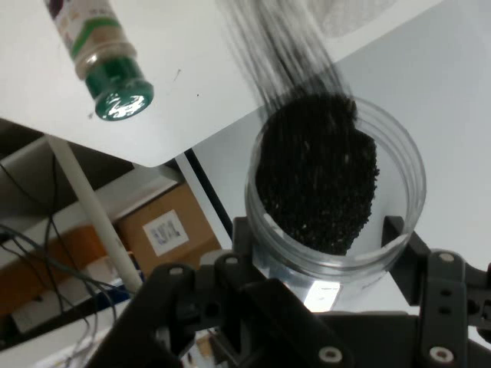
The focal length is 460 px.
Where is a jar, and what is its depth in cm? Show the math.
Pixel: (101, 51)
Edges: (74, 64), (127, 39)
Size in the image = √((127 - 74)² + (64 - 39)²) = 59 px
Actual size ≈ 3.4 cm
Depth = focal length · actual size / size in the image = 460 · 3.4 / 59 = 26.5 cm
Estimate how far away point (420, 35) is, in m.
0.957
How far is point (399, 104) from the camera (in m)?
0.958
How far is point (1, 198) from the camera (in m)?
1.309
